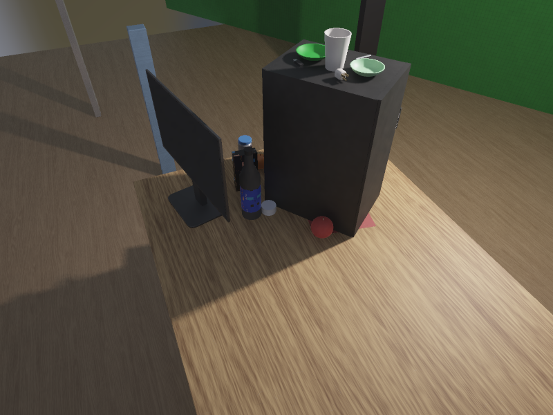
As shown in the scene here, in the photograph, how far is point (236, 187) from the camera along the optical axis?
1.626 meters

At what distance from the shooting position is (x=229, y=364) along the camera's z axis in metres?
1.113

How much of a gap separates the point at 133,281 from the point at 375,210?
1595mm

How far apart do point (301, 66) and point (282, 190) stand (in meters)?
0.464

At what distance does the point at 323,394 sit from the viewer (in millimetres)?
1056

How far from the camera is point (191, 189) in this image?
1634 mm

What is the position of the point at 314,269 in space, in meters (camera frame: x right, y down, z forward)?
(0.128, 0.210, 1.355)

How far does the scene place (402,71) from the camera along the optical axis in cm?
121.0

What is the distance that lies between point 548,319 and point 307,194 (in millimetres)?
846

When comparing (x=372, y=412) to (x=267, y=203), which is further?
(x=267, y=203)

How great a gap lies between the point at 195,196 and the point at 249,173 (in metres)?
0.305

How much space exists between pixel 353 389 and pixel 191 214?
839 mm

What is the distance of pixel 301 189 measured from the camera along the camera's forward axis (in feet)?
4.751

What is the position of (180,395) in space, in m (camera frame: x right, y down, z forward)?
(-0.471, 0.917, 1.951)

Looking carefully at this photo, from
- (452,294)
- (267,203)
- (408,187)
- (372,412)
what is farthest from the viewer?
(408,187)

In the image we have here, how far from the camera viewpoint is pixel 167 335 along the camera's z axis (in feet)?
7.148

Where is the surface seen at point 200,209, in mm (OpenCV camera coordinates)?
(-293, 9, 1549)

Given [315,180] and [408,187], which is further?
[408,187]

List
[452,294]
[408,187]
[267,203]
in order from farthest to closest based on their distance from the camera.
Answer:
[408,187]
[267,203]
[452,294]

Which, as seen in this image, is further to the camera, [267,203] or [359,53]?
[267,203]

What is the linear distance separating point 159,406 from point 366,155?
5.102 feet

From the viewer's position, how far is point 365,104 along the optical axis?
1.109 meters

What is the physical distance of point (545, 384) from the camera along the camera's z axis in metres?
1.077
